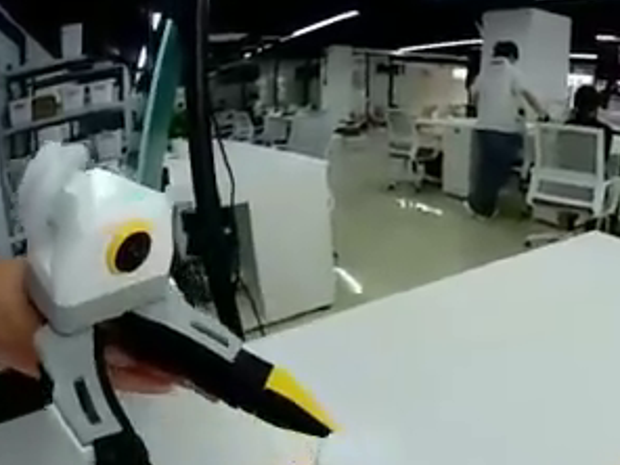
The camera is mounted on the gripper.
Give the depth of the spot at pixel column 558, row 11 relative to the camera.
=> About 4.662 m.
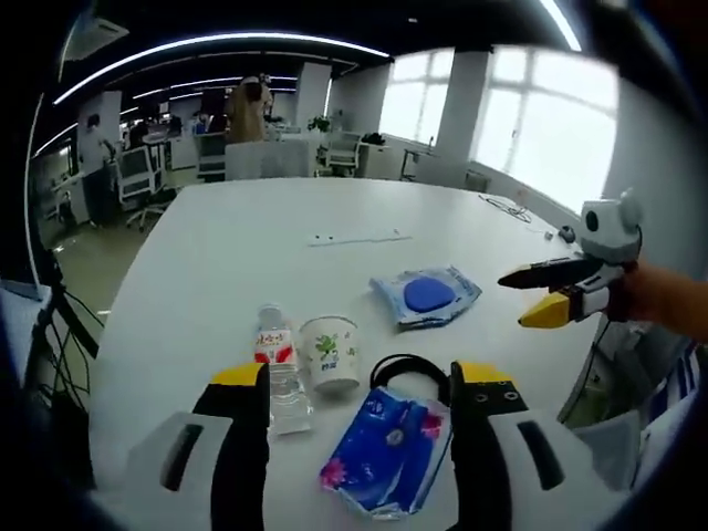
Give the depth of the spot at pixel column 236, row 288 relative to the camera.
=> About 0.371 m.
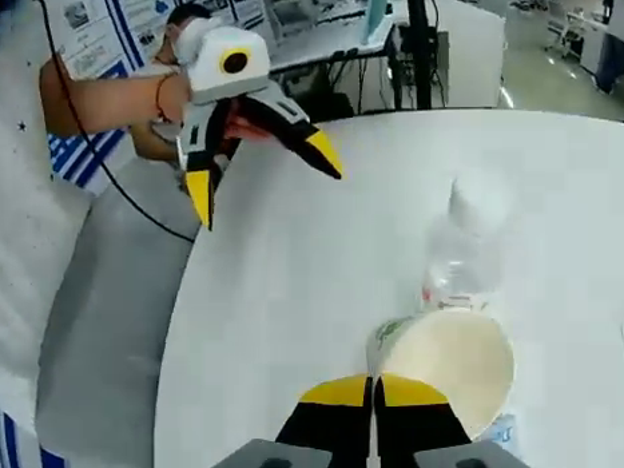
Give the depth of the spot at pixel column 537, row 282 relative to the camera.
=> About 0.230 m.
